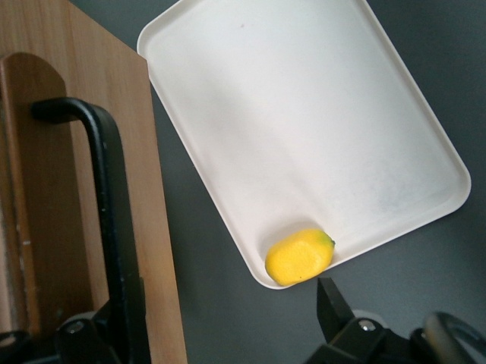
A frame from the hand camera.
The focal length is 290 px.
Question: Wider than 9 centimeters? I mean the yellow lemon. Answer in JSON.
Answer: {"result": false}

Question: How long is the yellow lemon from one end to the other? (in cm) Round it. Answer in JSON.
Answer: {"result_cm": 8}

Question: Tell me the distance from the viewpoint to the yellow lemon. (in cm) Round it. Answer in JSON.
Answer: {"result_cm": 32}

